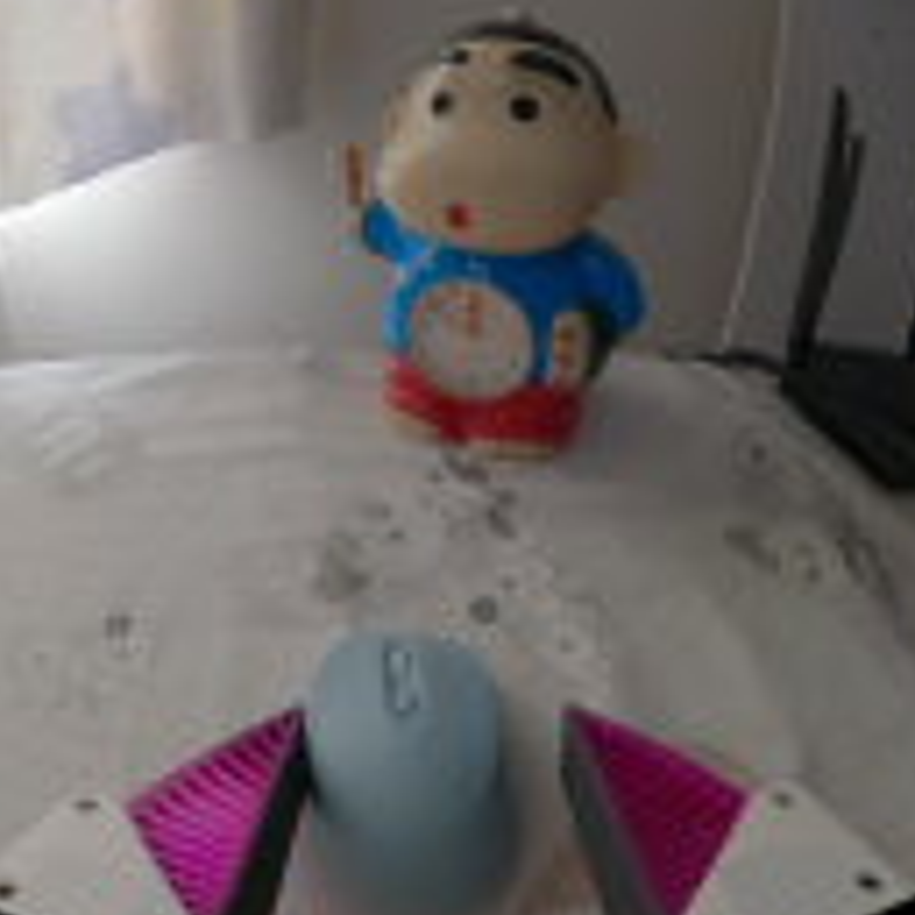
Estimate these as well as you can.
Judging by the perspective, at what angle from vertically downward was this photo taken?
Roughly 53°
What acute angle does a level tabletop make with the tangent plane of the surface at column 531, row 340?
Roughly 89°
